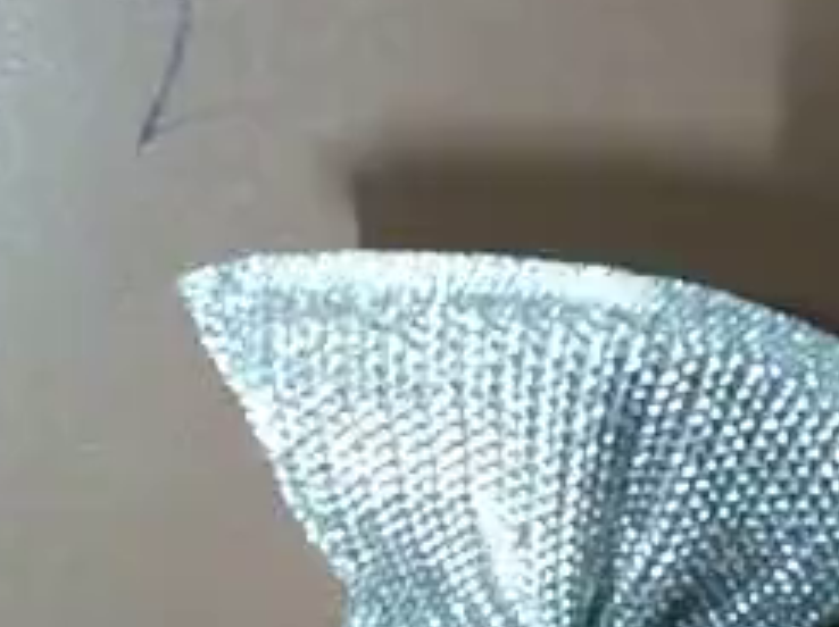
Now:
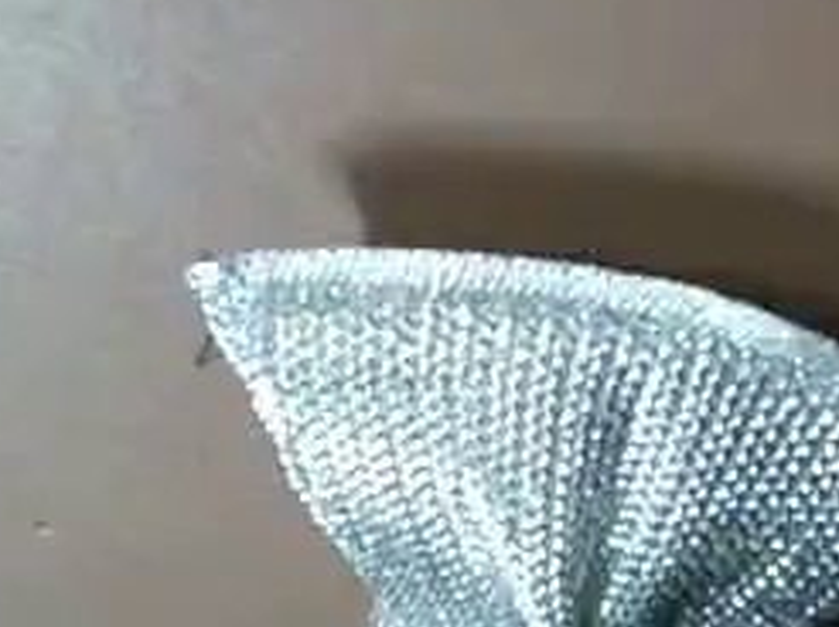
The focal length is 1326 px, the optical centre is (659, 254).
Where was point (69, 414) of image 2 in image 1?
out of view
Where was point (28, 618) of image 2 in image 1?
out of view
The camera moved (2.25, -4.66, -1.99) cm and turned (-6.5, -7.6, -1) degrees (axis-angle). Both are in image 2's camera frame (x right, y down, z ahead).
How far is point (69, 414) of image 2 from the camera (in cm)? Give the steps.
Match in image 1: out of view, so can't triangulate
Depth ≈ 18.6 cm
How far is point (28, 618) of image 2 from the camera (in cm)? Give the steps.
Match in image 1: out of view, so can't triangulate
Depth ≈ 22.0 cm
